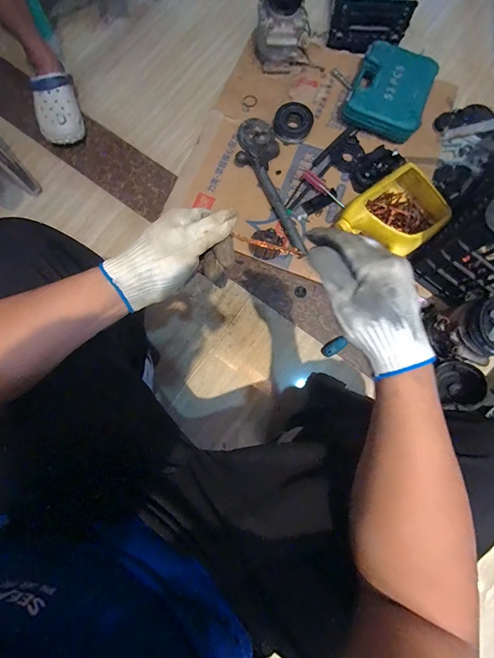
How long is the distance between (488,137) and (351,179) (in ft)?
1.42

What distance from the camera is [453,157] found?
0.88 metres

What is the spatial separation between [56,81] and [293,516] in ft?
3.65

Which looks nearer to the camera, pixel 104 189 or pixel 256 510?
pixel 256 510

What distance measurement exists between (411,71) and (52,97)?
0.95m

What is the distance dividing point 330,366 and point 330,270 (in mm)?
534

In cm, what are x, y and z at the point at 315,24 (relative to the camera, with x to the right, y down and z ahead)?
(21.6, -96.5, 96.3)

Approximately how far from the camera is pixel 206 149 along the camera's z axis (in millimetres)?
849

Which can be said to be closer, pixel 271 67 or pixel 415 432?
pixel 415 432

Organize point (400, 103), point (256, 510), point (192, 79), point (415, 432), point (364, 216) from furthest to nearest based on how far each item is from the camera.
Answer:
point (192, 79) > point (400, 103) > point (364, 216) > point (256, 510) > point (415, 432)

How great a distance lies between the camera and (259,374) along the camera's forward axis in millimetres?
785

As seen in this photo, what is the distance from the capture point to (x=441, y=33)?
3.158 feet

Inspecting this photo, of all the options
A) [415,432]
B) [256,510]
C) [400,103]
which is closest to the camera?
[415,432]

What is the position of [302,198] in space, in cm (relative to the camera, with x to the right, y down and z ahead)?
(14.8, -34.8, 83.3)

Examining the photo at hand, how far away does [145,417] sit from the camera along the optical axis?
46.6 cm

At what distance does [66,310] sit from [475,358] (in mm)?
741

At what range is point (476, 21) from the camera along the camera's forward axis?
3.189 feet

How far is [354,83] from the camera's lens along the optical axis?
2.929ft

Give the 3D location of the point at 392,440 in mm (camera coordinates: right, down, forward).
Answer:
(127, 97, 289)

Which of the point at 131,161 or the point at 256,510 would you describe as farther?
the point at 131,161

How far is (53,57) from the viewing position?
2.705ft

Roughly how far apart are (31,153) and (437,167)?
44.23 inches

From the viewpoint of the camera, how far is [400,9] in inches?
33.09
